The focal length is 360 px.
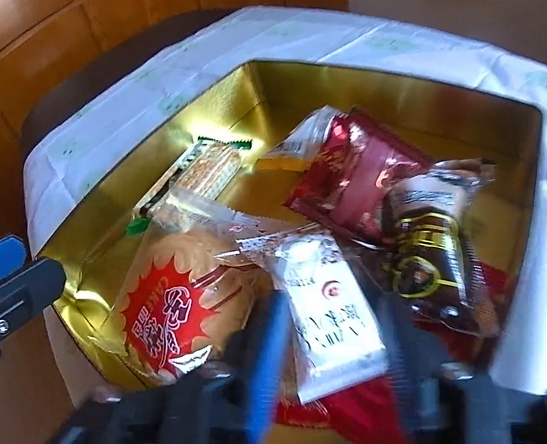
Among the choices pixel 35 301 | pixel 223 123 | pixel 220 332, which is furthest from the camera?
pixel 223 123

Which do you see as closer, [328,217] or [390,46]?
[328,217]

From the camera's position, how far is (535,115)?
0.630ft

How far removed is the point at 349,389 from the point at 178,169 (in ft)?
0.69

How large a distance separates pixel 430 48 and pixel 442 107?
0.610 feet

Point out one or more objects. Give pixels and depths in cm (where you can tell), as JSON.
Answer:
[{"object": "white packet", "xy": [335, 307], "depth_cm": 16.1}, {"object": "gold tin", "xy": [530, 160]}, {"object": "red-and-white rice cracker pack", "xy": [182, 302], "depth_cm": 16.9}, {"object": "brown pack", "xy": [430, 254], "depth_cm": 15.9}, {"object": "dark red pack", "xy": [365, 172], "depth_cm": 17.4}, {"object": "green-ended cracker pack", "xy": [211, 172], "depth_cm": 27.4}]

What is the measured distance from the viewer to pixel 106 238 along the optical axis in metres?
0.28

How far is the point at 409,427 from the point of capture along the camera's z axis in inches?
2.58

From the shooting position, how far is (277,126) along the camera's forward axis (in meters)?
0.34

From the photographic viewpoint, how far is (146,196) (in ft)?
0.91

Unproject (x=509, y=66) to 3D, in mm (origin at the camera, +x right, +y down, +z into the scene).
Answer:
(258, -175, 314)

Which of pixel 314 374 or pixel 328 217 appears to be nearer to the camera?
pixel 314 374

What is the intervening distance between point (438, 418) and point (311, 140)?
20.4cm

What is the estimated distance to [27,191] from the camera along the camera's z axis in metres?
0.45

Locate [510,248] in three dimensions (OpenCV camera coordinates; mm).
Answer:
(146, 18, 190)

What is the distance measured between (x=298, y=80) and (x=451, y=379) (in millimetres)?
304

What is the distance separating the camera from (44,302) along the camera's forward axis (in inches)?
4.91

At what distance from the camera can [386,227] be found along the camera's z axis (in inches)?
7.32
